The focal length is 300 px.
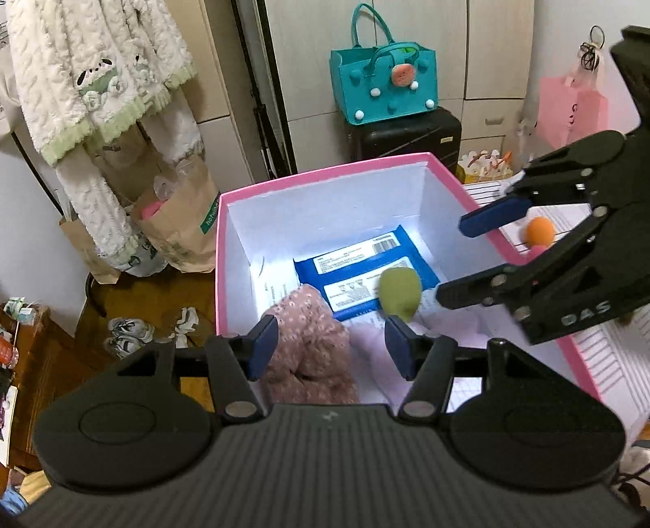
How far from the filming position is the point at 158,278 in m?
1.214

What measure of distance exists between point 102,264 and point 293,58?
1018 millimetres

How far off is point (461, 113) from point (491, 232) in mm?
1051

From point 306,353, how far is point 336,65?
789mm

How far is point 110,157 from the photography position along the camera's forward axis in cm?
90.6

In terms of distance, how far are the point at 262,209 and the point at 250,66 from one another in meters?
0.988

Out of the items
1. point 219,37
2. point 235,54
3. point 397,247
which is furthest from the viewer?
point 235,54

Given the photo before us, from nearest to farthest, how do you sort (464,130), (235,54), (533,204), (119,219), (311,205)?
(533,204), (311,205), (119,219), (235,54), (464,130)

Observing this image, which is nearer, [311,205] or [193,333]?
[311,205]

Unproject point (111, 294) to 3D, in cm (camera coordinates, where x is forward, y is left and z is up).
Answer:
(117.7, 104.3, -20.9)

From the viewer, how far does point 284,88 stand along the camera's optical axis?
854 mm

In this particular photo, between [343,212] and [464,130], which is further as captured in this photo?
[464,130]

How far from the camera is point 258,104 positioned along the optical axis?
3.604 feet

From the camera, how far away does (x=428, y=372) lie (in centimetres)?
7.7

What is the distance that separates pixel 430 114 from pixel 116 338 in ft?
4.530

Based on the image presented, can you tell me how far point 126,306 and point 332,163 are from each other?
3.548 feet

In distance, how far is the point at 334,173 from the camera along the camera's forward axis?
27.0 centimetres

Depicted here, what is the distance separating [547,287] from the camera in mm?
102

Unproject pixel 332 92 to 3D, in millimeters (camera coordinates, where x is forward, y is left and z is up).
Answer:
(893, -13, 513)

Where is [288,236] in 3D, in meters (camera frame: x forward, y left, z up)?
(0.308, 0.040, 0.015)

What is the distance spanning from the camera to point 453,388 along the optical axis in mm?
224

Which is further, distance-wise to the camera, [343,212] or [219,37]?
[219,37]

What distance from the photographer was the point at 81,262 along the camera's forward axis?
3.324 ft
